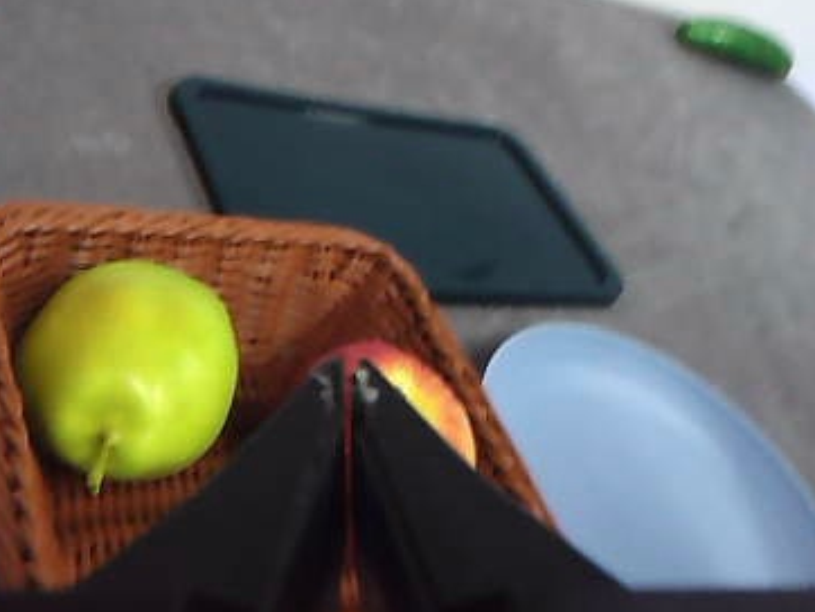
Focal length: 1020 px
**Question:** Which lies at a greater distance from the gripper's fingertips, the basket at (309,289) or the plate at (658,478)?
**Answer:** the plate

**Question:** Seen from the camera, does the plate at (658,478) appear closer or farther than the green apple?
**Answer:** farther

**Question:** If we want the gripper farther from the green apple, do we nudge it right or left?
**Answer:** right

**Question:** Compared to the green apple, is the plate at (658,478) down or up on screen?
**Answer:** down

